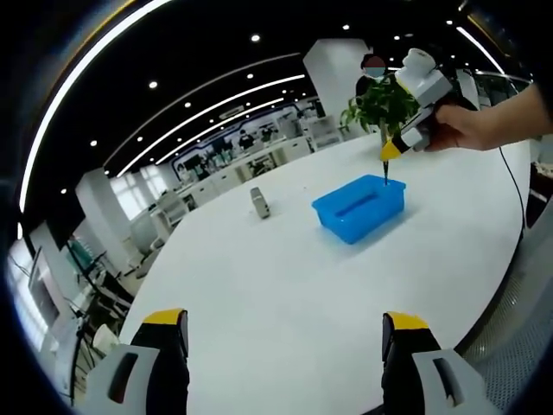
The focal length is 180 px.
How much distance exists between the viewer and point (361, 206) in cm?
37.7

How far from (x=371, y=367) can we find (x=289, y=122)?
11.567 feet

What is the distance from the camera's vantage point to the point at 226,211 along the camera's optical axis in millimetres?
733

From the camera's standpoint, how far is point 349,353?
0.502 ft

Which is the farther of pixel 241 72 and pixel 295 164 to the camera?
pixel 241 72

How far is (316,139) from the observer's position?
2.599m

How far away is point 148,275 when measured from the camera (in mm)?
520

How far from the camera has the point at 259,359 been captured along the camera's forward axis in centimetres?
18.2

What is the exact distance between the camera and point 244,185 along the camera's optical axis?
3.310 feet

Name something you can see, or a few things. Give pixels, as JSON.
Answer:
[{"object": "tweezers", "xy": [385, 169]}]

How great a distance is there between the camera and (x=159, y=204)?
2.364 meters

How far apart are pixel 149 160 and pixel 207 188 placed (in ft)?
11.787

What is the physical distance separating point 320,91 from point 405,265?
12.072 feet

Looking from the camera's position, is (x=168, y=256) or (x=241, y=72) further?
(x=241, y=72)

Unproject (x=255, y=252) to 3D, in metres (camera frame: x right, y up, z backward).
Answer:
(-0.068, -0.061, -0.394)

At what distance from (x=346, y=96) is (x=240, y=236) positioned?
2986 mm

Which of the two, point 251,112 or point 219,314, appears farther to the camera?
point 251,112

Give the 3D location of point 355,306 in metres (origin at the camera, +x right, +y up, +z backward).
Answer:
(0.087, -0.103, -0.201)
